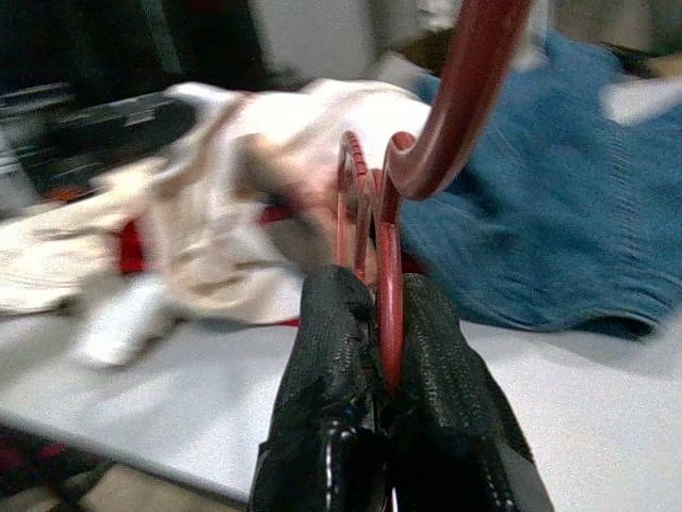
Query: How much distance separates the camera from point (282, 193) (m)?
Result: 0.265 m
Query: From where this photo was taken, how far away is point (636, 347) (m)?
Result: 0.208 m
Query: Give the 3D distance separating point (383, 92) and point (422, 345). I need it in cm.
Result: 33.8 cm
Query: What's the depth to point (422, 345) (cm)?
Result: 6.7 cm
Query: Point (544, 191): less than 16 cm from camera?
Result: no
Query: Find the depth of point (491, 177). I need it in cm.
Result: 26.9 cm
